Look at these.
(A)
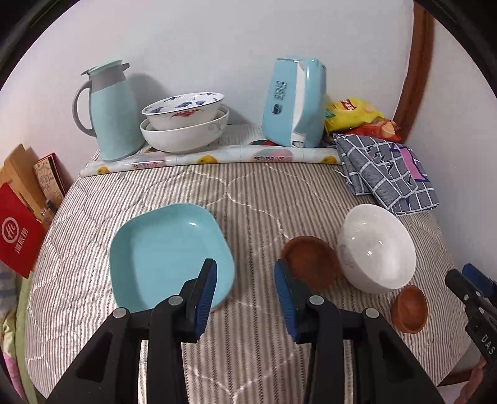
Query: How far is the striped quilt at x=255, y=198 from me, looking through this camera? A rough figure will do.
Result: 30 cm
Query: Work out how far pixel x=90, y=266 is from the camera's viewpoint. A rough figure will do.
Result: 21 cm
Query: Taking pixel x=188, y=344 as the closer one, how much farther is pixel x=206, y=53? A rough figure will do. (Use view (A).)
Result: 16 cm
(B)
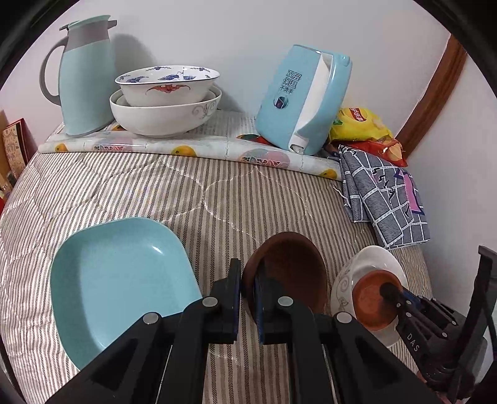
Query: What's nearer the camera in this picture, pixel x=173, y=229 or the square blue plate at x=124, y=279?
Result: the square blue plate at x=124, y=279
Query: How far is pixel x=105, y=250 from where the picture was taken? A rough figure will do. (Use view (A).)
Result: 23 cm
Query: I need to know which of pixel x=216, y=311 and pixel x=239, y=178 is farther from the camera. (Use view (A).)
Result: pixel x=239, y=178
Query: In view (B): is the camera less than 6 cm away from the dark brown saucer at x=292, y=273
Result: no
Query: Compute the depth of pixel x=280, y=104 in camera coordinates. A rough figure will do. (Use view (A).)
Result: 33 cm
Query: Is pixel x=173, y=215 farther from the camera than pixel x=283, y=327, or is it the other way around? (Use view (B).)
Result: pixel x=173, y=215
